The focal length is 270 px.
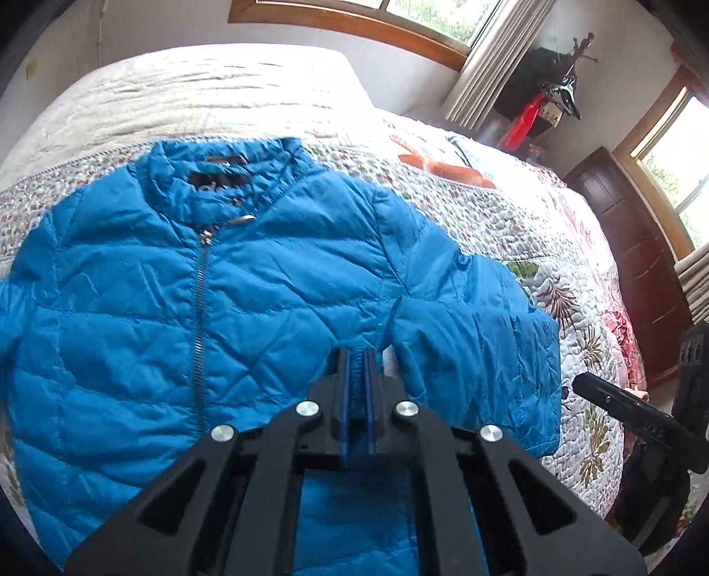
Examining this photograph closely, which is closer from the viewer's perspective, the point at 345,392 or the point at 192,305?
the point at 345,392

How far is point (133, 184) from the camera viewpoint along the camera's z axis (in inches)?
7.18

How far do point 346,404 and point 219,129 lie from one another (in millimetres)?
376

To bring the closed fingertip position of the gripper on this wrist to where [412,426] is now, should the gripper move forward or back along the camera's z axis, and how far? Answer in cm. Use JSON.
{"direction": "back", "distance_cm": 6.3}

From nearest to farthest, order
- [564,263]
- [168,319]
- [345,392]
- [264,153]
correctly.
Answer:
[345,392], [168,319], [264,153], [564,263]

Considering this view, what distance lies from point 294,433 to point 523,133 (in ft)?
6.97

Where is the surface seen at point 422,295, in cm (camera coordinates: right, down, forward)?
(5.7, 0.3, 22.8)

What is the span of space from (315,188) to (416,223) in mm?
106

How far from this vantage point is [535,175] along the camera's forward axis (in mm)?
1421

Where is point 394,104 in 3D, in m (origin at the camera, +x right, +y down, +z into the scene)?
(0.251, -1.227, 1.475)

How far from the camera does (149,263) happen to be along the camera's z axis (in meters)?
0.17

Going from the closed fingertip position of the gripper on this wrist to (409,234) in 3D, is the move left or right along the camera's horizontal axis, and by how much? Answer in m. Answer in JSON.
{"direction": "right", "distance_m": 0.052}

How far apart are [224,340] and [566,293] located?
1.529ft

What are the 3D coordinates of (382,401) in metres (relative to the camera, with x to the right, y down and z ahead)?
(0.008, 0.035, 0.081)

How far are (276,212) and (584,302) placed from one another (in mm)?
496

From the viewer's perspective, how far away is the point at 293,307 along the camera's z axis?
0.639ft

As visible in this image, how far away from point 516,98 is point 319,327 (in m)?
2.11

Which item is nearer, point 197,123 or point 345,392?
point 345,392

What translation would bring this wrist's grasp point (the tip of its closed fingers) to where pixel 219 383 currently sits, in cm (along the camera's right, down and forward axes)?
(-8.9, 2.5, 2.5)

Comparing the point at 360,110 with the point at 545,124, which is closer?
the point at 360,110

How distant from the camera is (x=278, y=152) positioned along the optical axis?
260 mm

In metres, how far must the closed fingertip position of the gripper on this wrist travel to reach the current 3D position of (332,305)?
0.08

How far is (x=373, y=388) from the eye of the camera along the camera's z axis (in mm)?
88

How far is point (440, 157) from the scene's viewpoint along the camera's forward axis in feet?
3.42

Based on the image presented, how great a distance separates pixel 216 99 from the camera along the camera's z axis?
1.070 ft

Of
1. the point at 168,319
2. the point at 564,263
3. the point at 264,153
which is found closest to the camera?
the point at 168,319

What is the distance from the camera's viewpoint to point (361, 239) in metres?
0.24
